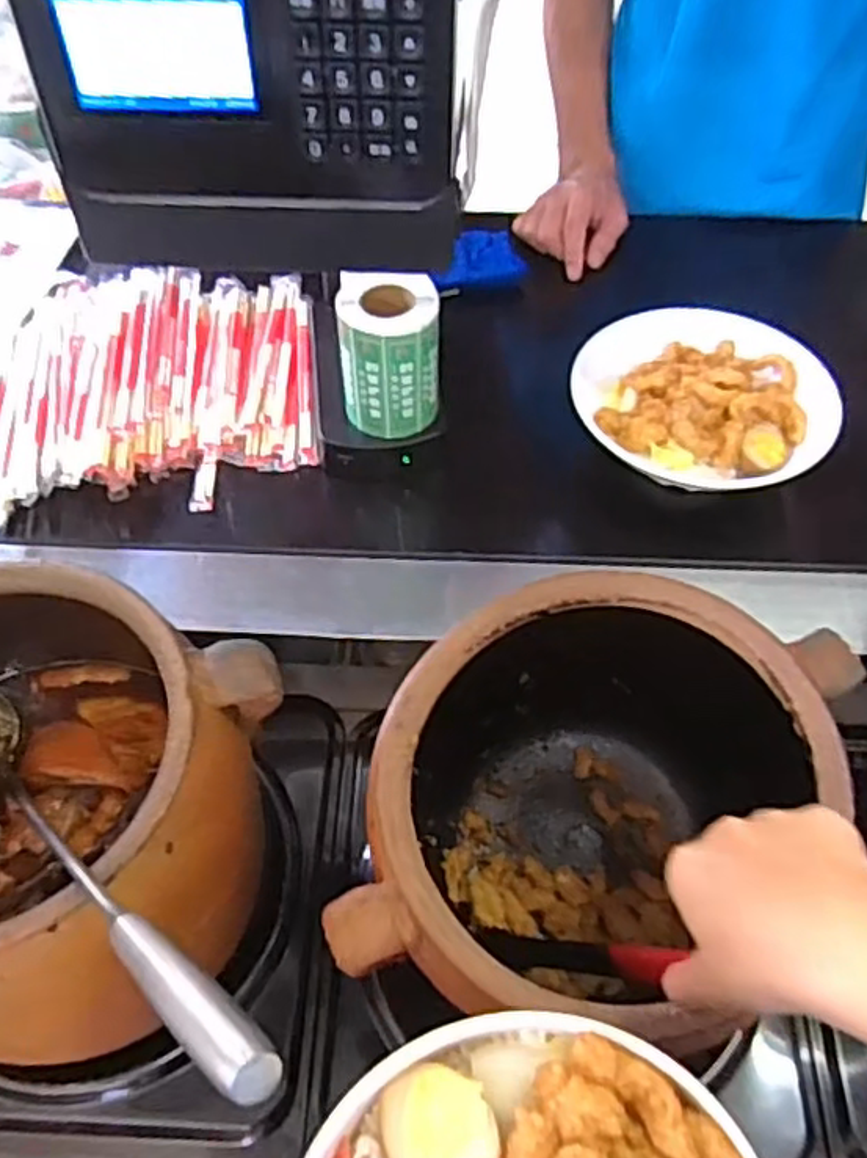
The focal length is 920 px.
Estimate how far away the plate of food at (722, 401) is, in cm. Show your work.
Opposite edges: (571, 399), (843, 401)
Actual span ≈ 22.5 cm
Span in pixels = √((843 − 571)² + (401 − 399)²) = 272 px
Distance = focal length × actual span ÷ span in pixels = 920 × 22.5 ÷ 272 = 76.1 cm
